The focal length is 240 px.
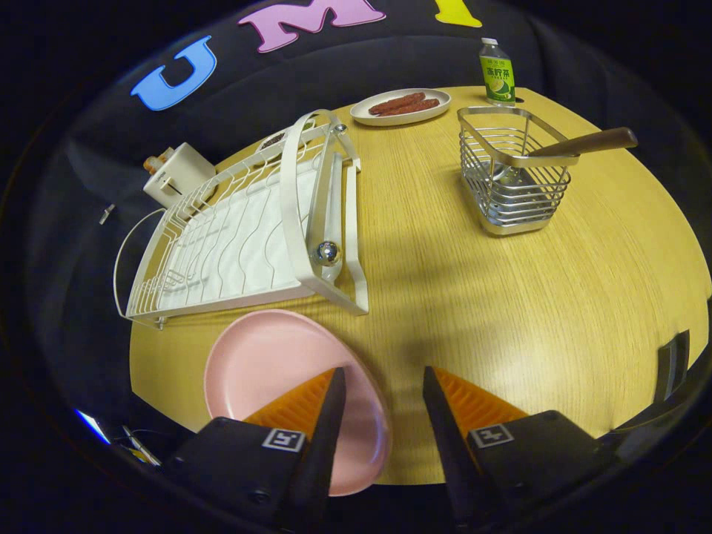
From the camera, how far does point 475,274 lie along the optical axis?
176mm

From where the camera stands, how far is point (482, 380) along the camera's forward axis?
133mm

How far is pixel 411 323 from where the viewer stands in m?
0.177

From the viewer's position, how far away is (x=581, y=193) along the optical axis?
169 mm

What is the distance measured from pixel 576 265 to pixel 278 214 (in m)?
0.348

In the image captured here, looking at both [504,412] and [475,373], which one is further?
[475,373]

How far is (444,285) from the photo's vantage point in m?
0.182

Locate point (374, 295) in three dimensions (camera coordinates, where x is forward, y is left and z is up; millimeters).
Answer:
(202, -16, -27)

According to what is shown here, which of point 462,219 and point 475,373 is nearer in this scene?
point 475,373

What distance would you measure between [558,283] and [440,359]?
0.118 meters

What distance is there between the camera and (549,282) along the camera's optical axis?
14.7 cm

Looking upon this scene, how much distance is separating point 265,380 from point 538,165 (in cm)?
28.5

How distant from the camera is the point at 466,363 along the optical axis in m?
0.144

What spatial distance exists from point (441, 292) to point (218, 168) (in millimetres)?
741

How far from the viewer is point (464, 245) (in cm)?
19.3

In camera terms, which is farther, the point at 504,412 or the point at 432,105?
the point at 432,105

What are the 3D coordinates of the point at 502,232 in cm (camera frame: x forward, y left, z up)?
(17.2, -11.9, 3.4)
